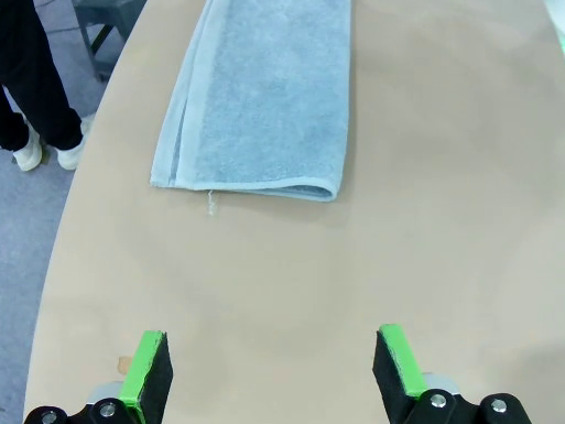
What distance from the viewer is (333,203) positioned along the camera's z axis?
36.8cm

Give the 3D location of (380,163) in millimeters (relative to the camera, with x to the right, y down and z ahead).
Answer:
(96, -48, 382)

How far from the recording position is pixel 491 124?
1.328 feet

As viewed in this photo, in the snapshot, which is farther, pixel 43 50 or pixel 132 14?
pixel 132 14

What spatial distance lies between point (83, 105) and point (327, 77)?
4.479ft

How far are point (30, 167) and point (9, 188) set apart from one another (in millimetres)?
132

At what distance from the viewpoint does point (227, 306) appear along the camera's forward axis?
0.333 m

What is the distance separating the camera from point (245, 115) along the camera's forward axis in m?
0.396

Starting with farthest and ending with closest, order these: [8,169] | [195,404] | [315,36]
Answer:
[8,169] → [315,36] → [195,404]

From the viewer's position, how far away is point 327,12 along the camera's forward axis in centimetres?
45.2

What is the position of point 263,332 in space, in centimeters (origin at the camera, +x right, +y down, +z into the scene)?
(-1.6, 10.1, 32.6)

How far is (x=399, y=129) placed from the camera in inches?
15.61

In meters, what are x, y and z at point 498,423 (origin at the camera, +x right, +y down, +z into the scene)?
(0.053, 0.050, 0.077)

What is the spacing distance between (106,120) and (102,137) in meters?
0.021

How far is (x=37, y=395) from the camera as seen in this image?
29.7 centimetres

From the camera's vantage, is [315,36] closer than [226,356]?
No

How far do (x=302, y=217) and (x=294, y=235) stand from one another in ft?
0.059

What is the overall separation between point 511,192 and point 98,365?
44.1 centimetres

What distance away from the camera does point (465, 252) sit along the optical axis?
354 millimetres

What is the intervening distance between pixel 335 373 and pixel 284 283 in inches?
3.51

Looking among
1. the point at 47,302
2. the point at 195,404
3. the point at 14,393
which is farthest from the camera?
the point at 14,393

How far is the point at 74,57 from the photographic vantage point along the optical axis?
153.3cm

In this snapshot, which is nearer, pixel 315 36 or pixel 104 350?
pixel 104 350
